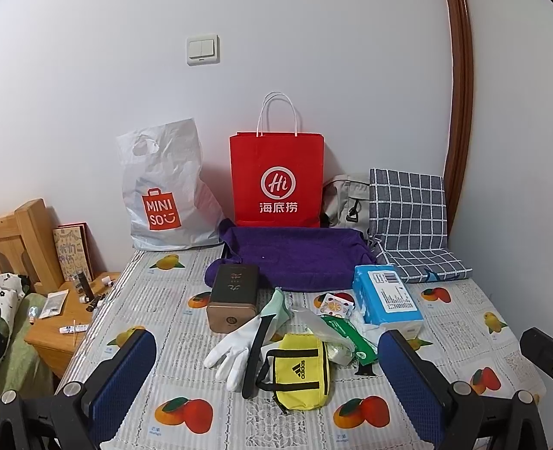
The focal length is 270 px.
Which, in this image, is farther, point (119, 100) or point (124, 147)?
point (119, 100)

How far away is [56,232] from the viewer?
0.73 metres

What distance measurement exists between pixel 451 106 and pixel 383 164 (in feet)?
1.13

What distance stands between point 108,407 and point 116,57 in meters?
0.87

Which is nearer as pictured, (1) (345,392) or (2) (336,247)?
(1) (345,392)

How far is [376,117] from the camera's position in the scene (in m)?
0.71

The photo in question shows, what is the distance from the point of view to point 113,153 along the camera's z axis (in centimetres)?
68.8

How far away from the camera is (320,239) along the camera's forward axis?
0.69 meters

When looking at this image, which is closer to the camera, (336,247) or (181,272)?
(181,272)

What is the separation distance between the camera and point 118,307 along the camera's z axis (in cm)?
45.2

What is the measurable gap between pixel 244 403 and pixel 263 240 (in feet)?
1.42

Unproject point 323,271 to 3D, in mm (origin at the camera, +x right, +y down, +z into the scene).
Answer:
(107, 102, 580)

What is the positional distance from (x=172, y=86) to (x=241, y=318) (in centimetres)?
63.1

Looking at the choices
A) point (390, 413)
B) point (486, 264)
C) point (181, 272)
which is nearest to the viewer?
point (390, 413)

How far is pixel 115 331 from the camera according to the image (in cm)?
39.0

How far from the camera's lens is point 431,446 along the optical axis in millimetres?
215

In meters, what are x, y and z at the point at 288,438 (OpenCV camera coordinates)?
(0.017, 0.264, 0.252)

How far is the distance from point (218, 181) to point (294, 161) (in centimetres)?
24.9

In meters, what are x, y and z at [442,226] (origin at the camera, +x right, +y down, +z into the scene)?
(0.481, -0.009, 0.661)

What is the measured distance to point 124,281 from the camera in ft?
1.73

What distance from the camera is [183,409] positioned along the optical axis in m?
0.28

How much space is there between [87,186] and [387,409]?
98.2cm

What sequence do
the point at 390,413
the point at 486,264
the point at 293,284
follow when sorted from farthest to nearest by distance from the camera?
the point at 486,264 → the point at 293,284 → the point at 390,413
